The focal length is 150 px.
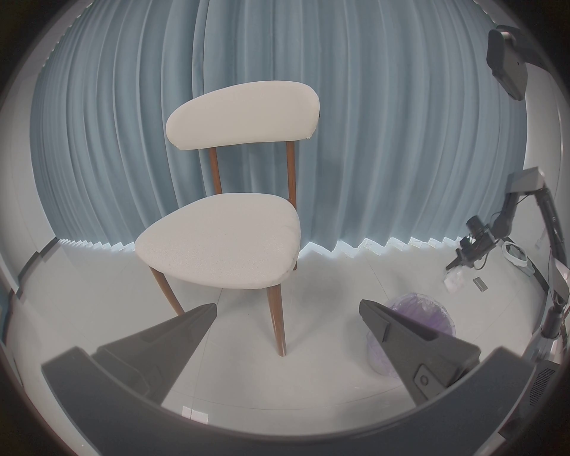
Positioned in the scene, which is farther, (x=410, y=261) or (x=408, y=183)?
(x=410, y=261)

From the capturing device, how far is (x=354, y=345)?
459mm

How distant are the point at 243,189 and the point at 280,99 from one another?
44.4cm

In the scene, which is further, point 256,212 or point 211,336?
point 211,336

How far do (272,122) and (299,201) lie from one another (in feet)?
1.298

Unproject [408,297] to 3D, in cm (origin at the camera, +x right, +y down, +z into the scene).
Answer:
(38.9, 21.7, 37.6)

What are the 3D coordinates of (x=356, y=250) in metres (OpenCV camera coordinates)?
(0.466, 0.142, 0.933)

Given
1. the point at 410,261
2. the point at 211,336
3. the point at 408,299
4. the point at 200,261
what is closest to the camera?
the point at 200,261

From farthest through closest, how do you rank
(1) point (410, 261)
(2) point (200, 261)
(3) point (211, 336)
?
(1) point (410, 261) > (3) point (211, 336) > (2) point (200, 261)

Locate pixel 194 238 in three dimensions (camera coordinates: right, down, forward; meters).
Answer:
(-0.193, 0.020, 0.299)

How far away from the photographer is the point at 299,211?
0.749 metres

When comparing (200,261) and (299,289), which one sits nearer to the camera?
(200,261)

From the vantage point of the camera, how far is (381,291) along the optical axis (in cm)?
66.0

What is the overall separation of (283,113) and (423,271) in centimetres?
108.9

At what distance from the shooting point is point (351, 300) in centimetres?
63.4

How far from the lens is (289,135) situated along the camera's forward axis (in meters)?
0.370

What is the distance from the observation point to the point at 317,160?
68.5 centimetres

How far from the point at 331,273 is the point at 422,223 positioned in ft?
2.405

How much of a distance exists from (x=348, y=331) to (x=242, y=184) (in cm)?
77.3

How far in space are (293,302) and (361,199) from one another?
605 mm

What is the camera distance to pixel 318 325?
0.544 meters

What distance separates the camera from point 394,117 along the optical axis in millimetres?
533

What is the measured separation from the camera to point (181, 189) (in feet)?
2.121
